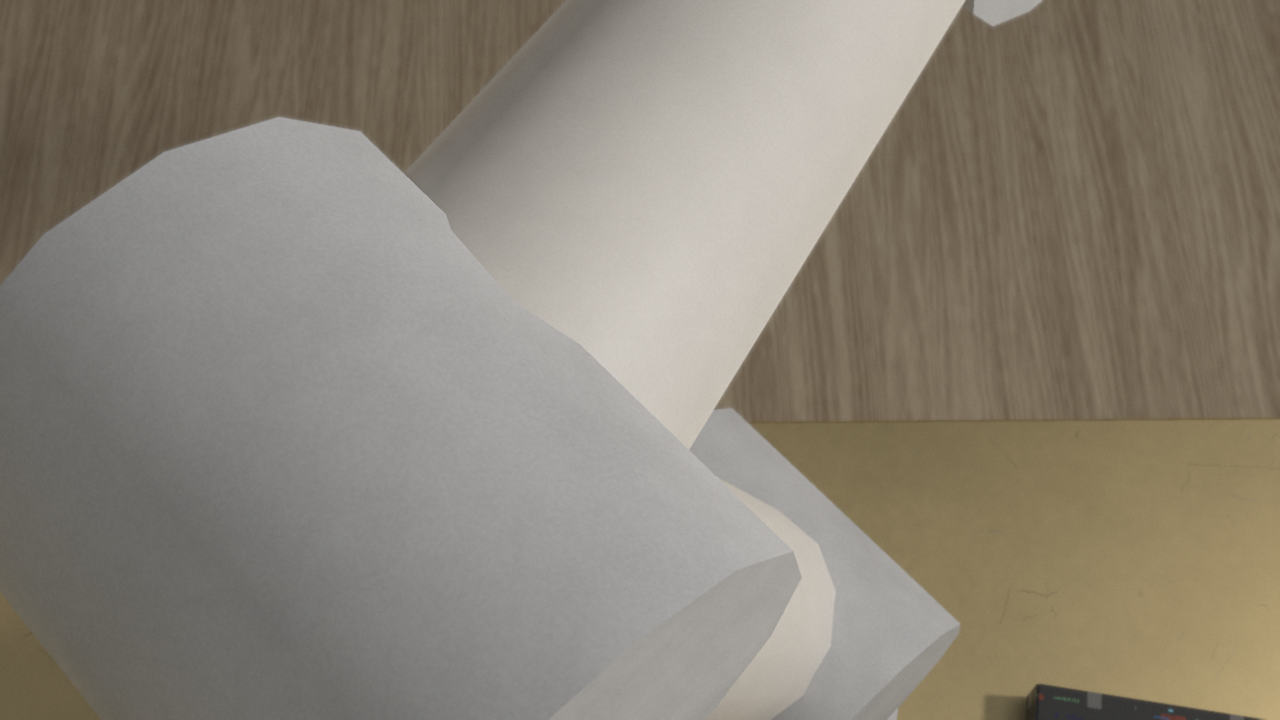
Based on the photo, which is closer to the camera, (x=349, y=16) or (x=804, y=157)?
(x=804, y=157)

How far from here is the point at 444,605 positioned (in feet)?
0.73

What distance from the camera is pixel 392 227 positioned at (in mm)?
263

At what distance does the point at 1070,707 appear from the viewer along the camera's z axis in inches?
25.44

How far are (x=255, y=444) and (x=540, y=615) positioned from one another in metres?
0.05

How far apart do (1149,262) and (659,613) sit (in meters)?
1.43

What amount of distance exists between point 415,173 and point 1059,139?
141.2 cm

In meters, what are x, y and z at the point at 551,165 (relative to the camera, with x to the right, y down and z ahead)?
(-0.016, -0.035, 0.294)

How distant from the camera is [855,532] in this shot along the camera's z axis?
0.55 metres

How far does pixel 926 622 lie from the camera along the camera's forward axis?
0.53 metres

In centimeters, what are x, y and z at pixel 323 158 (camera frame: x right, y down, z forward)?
(-5.2, -3.3, 26.9)

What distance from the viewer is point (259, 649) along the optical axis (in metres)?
0.23

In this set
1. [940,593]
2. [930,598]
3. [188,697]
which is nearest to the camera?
[188,697]

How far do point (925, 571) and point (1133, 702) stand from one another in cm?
9.9

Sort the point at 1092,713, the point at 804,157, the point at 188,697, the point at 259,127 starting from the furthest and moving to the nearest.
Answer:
1. the point at 1092,713
2. the point at 804,157
3. the point at 259,127
4. the point at 188,697

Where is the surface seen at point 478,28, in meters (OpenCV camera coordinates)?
(-0.166, -0.342, 1.680)

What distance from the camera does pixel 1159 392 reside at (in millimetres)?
1499

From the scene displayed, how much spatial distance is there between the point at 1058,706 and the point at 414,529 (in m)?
0.48

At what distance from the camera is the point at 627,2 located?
1.094ft

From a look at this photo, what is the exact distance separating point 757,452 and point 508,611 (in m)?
0.34

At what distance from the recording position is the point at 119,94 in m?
1.63

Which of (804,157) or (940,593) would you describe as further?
(940,593)

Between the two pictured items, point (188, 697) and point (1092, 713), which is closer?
point (188, 697)
